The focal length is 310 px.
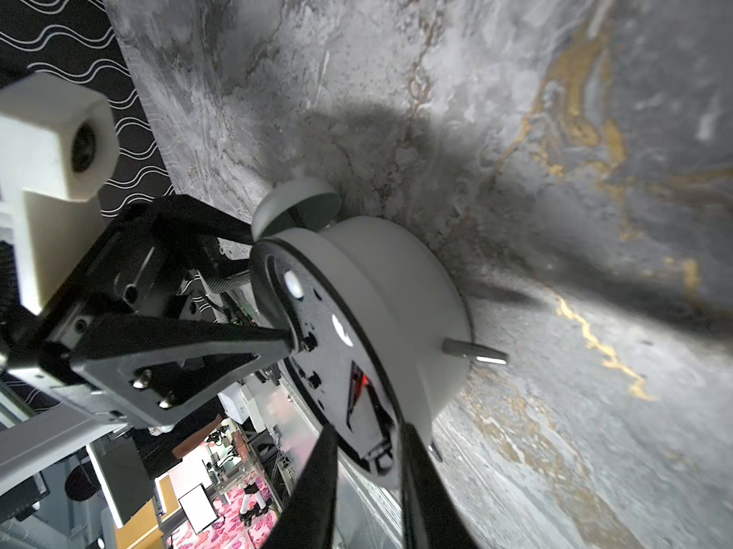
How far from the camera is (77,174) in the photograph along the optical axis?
0.359 feet

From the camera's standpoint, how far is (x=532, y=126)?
0.279 ft

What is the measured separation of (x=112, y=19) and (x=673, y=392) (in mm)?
652

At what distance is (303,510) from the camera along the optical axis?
0.065 meters

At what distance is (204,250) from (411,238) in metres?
0.134

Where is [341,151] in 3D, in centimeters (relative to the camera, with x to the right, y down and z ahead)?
(-1.2, -5.7, 15.2)

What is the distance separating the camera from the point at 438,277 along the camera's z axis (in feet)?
0.402

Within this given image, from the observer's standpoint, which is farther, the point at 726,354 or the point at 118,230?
the point at 118,230

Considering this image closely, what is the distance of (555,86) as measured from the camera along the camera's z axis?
7.7 centimetres

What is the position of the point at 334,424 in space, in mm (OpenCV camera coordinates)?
(-17, 73, 163)

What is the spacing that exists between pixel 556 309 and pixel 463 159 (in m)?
0.056

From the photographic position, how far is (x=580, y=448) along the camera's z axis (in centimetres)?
11.6

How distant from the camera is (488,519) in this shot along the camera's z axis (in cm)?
18.7

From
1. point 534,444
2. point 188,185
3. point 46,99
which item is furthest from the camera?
point 188,185

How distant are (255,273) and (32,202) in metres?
0.080

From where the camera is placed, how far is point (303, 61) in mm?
147

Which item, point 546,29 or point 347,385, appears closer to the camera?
point 546,29
